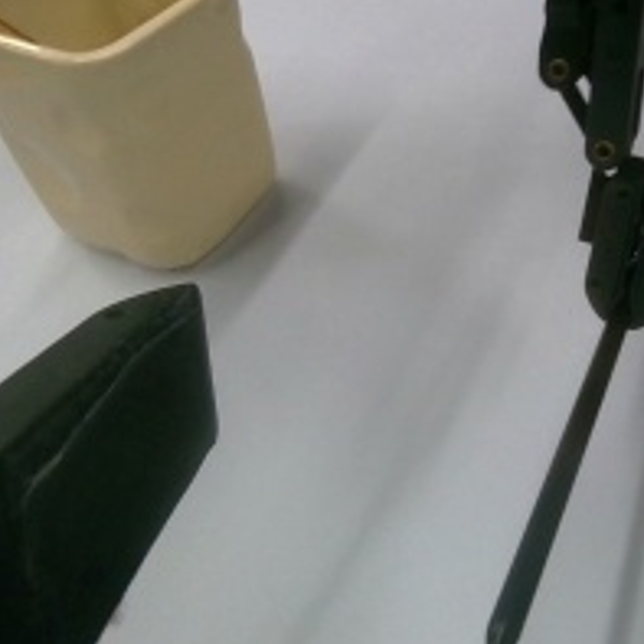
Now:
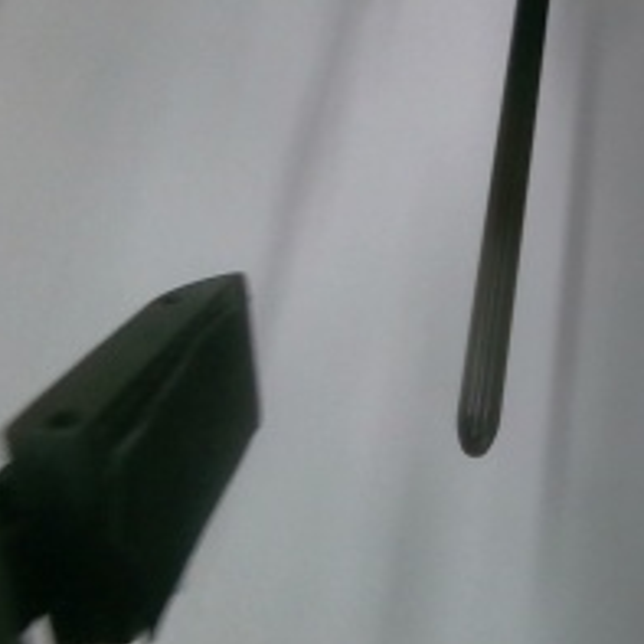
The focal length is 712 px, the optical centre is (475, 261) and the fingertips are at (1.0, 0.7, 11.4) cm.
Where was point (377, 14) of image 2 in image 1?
[501, 357]
